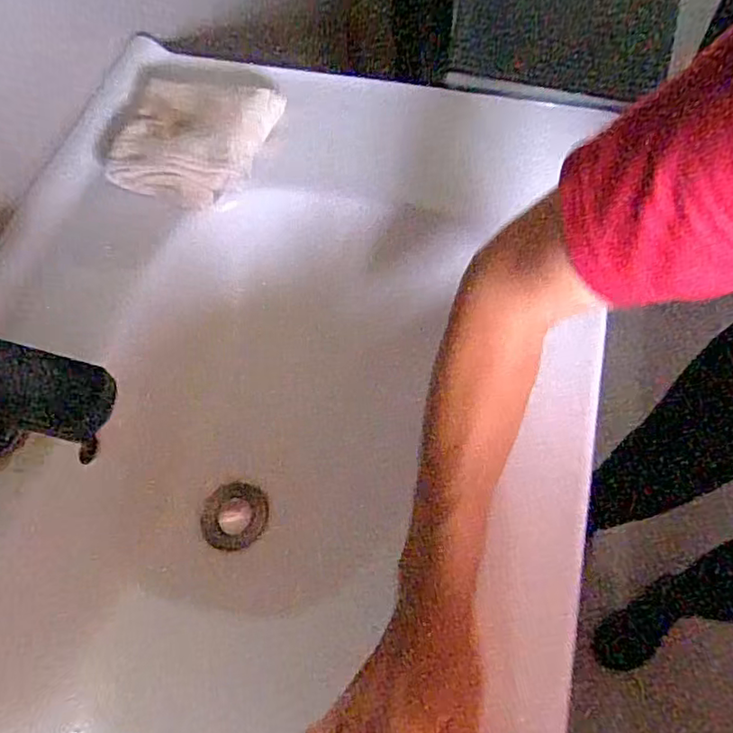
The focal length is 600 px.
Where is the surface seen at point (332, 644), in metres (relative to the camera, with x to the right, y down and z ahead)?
(-0.027, 0.221, 0.475)

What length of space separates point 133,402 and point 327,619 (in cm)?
24.5

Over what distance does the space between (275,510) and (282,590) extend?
69 mm

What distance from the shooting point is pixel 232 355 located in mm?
540

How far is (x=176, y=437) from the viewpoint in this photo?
528mm

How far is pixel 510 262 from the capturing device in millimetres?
325

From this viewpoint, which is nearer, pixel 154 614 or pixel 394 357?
pixel 154 614

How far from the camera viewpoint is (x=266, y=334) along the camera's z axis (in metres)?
0.542

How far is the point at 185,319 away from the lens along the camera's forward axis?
0.525m

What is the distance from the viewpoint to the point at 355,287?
54.2 cm

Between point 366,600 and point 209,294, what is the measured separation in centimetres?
29.3

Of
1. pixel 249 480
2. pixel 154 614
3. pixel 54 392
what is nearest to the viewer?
pixel 54 392

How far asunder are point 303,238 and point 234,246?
61 millimetres

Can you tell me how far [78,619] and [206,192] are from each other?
1.162ft

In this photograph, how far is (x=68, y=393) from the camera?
33.1 cm

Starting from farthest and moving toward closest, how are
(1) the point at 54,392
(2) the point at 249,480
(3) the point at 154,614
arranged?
(2) the point at 249,480
(3) the point at 154,614
(1) the point at 54,392

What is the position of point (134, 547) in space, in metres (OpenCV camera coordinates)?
(-0.193, 0.151, 0.496)

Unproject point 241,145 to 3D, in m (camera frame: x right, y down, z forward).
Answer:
(-0.106, -0.188, 0.507)

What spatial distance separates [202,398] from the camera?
0.536m

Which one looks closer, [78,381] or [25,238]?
[78,381]

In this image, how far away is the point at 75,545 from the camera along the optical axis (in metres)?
0.479

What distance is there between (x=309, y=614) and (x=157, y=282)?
1.013ft

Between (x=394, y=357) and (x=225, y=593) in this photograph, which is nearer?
(x=225, y=593)
